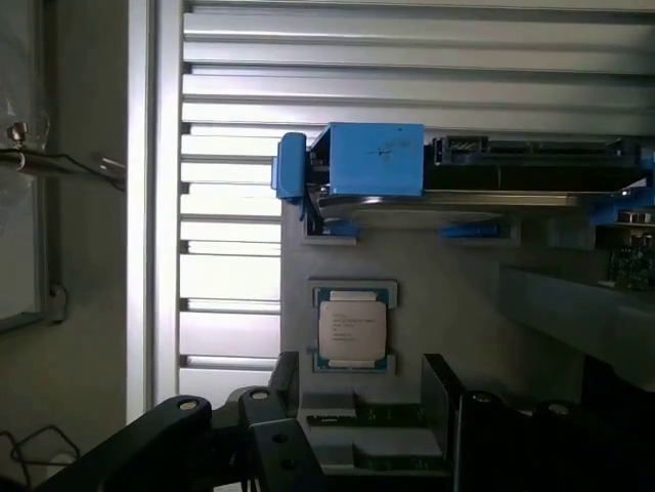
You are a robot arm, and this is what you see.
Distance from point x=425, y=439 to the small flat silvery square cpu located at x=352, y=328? 4 inches
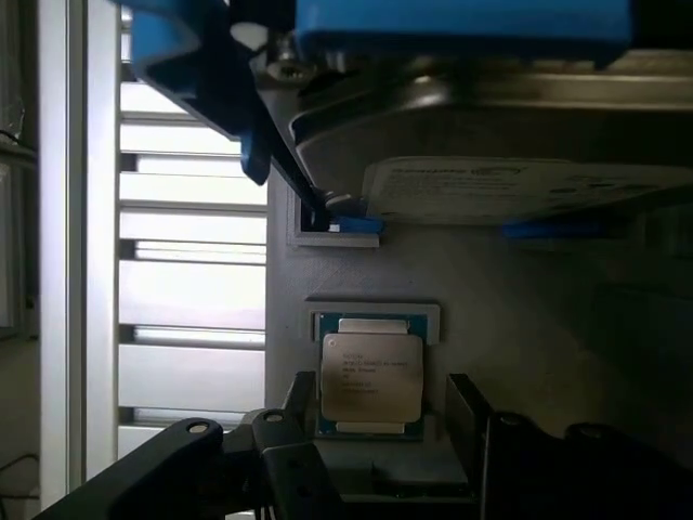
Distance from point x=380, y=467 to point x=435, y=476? 1 inch
